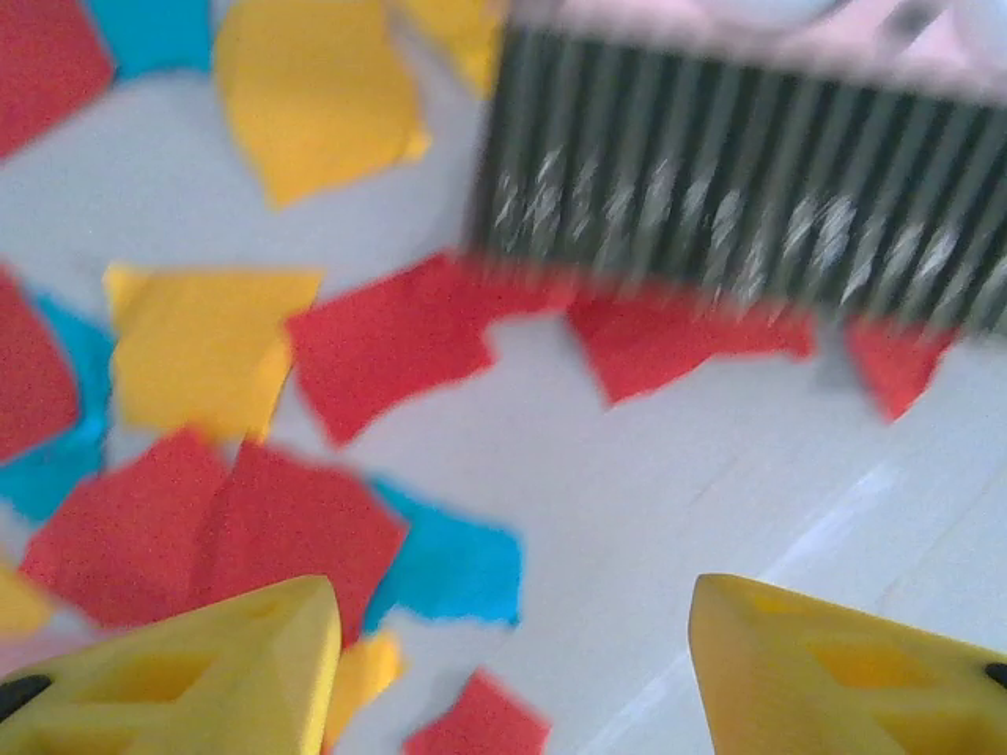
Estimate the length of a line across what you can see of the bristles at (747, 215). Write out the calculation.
Real size ≈ 4.6 cm
Edges: (732, 301), (774, 67)
Size in pixels = √((774 - 732)² + (301 - 67)²) = 238 px
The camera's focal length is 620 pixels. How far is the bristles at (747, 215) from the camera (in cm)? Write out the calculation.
Depth = focal length · real size / size in pixels = 620 · 4.6 / 238 = 12.0 cm
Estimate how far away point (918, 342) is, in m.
0.194
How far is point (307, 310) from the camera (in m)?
0.193
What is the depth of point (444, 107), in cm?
20.1
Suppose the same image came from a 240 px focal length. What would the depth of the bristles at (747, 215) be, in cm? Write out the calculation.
Depth = focal length · real size / size in pixels = 240 · 4.6 / 238 = 4.6 cm
